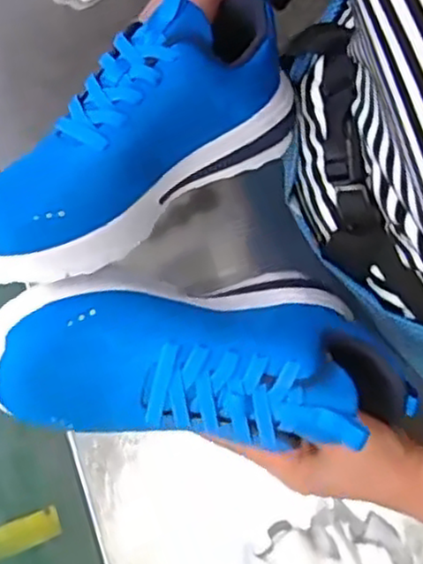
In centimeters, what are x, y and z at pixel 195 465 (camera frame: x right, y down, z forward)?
(-1.5, 13.0, 54.7)

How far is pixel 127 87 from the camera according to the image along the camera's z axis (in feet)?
1.25

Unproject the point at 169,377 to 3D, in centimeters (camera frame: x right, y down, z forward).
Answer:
(-2.4, 4.9, 38.8)

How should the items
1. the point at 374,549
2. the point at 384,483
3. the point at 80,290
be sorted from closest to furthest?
the point at 80,290 → the point at 384,483 → the point at 374,549

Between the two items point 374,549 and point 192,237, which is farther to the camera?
point 192,237

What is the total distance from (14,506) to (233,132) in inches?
12.85

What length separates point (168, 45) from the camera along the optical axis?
385 mm

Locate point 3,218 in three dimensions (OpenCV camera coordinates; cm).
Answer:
(-11.4, -3.5, 36.4)

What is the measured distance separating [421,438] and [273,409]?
12.3cm

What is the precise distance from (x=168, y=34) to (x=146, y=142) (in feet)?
0.22

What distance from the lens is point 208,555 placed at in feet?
1.76

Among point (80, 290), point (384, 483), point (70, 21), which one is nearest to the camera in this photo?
point (80, 290)

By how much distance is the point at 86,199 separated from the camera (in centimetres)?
37.4

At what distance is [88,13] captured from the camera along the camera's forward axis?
1.977ft

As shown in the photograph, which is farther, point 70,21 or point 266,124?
point 70,21

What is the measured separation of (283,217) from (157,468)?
262 mm

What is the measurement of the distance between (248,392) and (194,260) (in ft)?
0.88

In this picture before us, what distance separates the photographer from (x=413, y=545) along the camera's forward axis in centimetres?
55.8

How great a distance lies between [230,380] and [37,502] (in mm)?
239

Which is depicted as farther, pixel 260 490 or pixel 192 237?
pixel 192 237

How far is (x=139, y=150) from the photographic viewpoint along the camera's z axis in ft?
1.27

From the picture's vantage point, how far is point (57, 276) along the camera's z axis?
0.38 m

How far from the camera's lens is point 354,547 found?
1.705 ft
